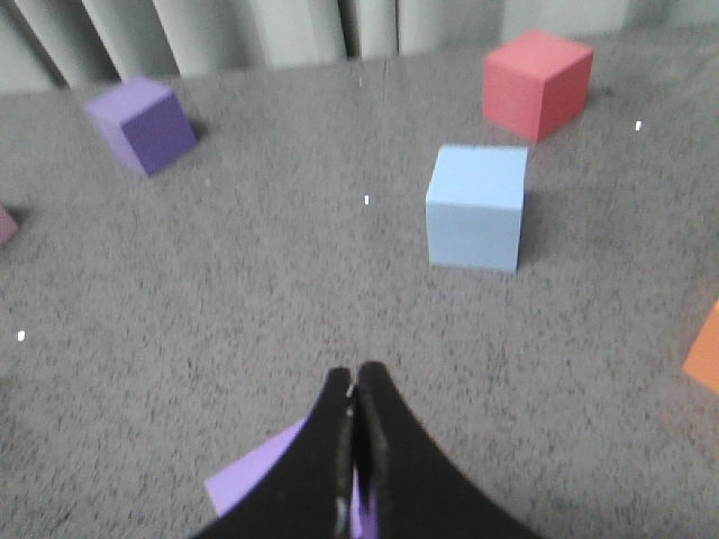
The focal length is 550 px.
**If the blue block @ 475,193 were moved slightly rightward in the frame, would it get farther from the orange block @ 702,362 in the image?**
no

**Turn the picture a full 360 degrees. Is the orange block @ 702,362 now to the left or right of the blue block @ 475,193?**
right

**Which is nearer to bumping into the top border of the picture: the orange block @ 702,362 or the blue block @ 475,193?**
the blue block

